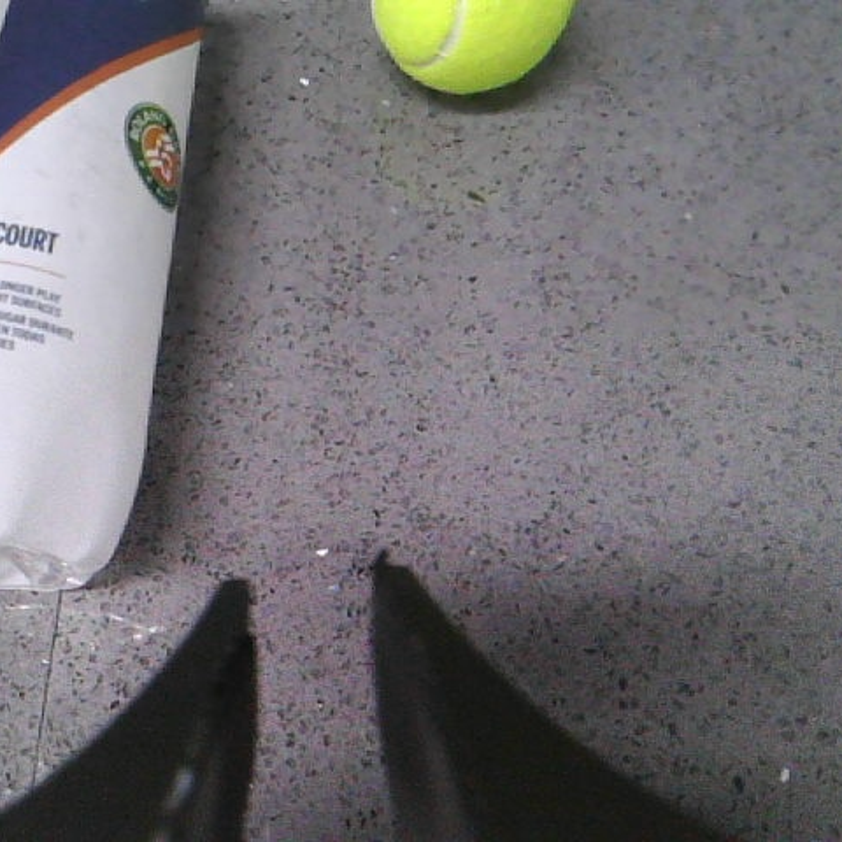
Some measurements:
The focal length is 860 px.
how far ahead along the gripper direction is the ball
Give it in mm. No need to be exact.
Approx. 202 millimetres.
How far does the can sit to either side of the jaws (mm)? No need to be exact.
Roughly 68 millimetres left.
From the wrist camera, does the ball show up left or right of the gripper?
Going by the photo, right.
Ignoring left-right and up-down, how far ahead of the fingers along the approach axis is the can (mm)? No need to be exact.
100 millimetres from the fingertips.
